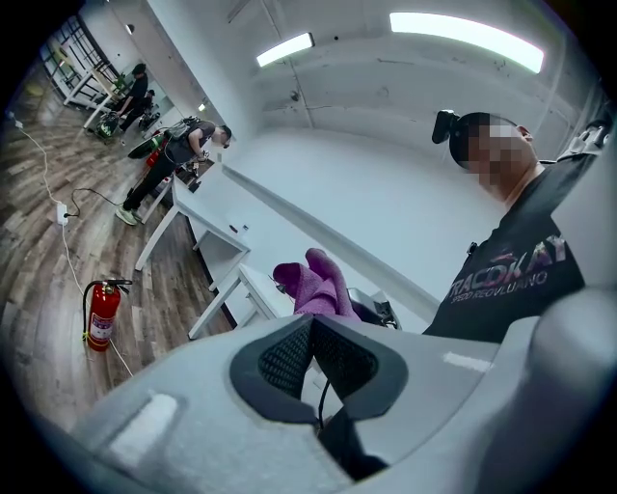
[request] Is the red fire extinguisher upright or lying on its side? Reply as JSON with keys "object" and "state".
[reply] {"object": "fire extinguisher", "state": "upright"}
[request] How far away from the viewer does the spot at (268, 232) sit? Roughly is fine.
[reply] Roughly 1.6 metres.
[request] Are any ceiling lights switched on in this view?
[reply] Yes, they're on.
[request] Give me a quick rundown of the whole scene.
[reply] A wide fisheye view of a white-walled room with a wood-look floor, white tables along the wall and a red fire extinguisher on the floor. A person in a dark printed T-shirt with something strapped to their head is close by on the right, and other people are further back on the left. A grey gripper body fills the foreground, with a purple object just beyond it.
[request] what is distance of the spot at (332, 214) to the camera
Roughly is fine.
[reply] Roughly 1.4 metres.
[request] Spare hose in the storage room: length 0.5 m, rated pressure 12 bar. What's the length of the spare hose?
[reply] 0.5 m
